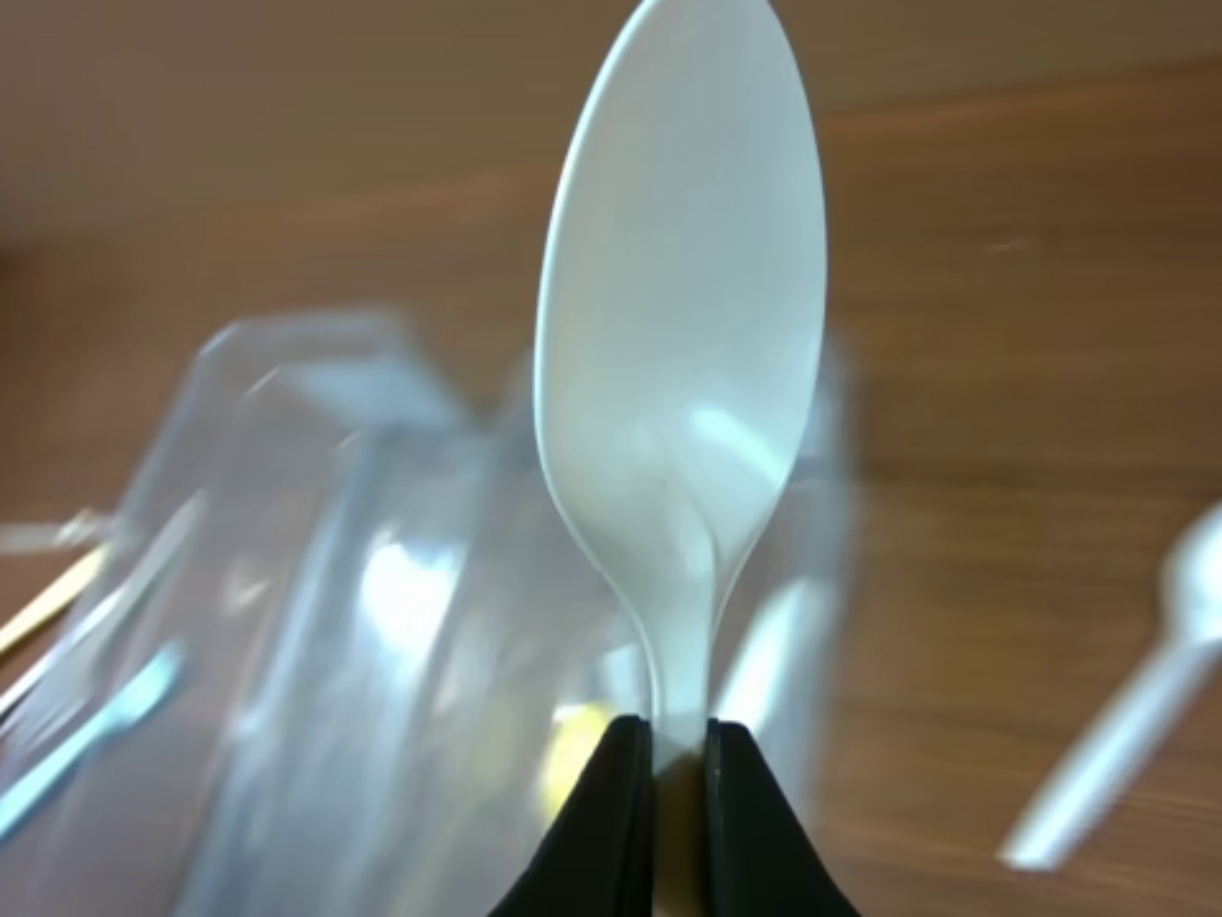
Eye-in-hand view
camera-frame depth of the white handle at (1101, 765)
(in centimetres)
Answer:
It's about 28.9 centimetres away.
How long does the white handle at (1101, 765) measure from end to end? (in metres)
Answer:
Looks like 0.103 metres.
